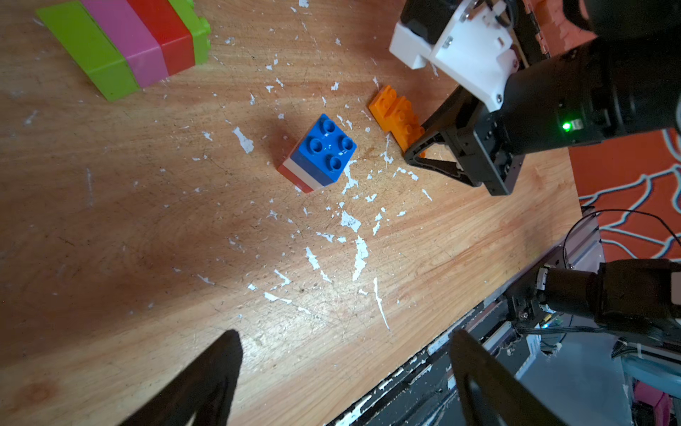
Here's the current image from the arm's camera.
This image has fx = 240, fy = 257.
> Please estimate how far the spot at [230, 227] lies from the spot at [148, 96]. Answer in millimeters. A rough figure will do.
About 97mm.
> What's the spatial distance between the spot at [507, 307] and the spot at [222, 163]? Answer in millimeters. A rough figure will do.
About 405mm.
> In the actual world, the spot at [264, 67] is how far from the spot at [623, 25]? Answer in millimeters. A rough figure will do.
About 220mm.
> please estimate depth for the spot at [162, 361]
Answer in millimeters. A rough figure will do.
About 152mm.
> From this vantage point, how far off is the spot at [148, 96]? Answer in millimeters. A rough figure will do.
About 159mm.
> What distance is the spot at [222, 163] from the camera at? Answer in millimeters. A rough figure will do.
About 178mm.
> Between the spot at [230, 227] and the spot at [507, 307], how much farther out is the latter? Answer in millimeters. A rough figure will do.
About 170mm.
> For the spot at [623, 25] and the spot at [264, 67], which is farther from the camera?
The spot at [264, 67].
